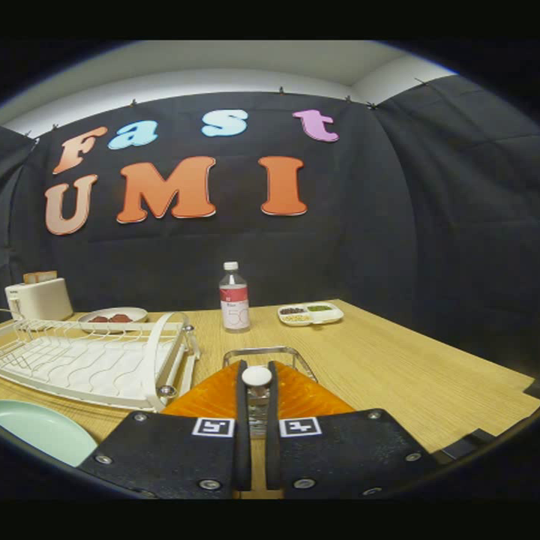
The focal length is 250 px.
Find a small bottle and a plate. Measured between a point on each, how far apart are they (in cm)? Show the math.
Small bottle: at (235, 306), depth ≈ 50.8 cm
Plate: at (308, 317), depth ≈ 56.8 cm
Offset in the image plane ≈ 17.6 cm
Depth offset = 56.8 − 50.8 = 6.0 cm
Total distance = √(offset in the image plane² + depth offset²) = √(17.6² + 6.0²) = 18.6 cm
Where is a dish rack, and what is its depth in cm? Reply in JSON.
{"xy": [105, 364], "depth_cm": 32.9}
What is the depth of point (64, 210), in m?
0.719
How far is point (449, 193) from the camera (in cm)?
58.3
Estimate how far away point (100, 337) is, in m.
0.460
